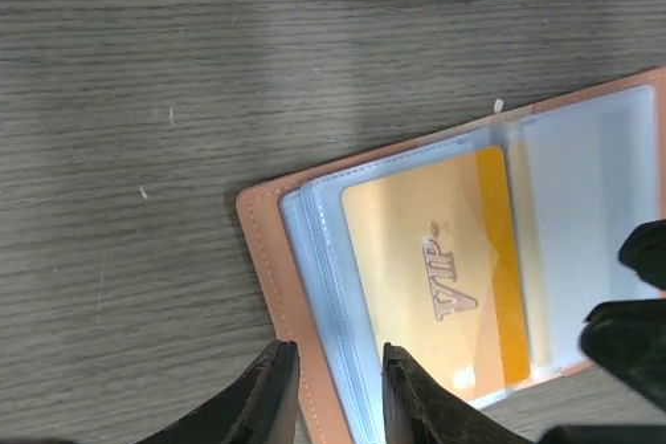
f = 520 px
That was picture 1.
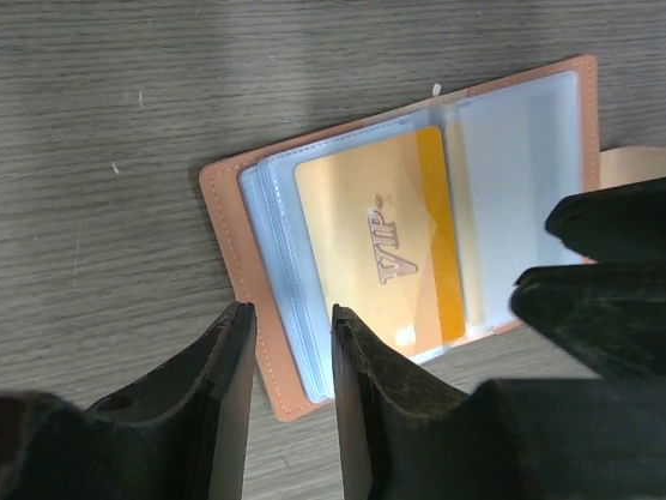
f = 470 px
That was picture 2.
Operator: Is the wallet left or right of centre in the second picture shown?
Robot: right
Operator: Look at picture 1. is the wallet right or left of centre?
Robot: right
